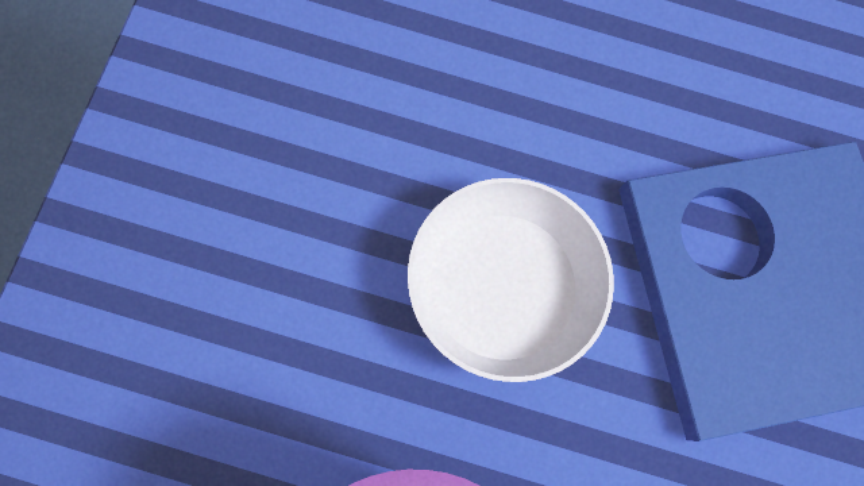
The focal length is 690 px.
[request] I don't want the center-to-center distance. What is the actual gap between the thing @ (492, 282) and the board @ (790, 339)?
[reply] 2.0 cm.
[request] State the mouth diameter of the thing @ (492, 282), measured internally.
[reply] 7.0 cm.
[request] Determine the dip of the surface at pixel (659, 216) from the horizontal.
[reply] 0°.
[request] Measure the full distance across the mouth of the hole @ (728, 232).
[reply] 3.7 cm.
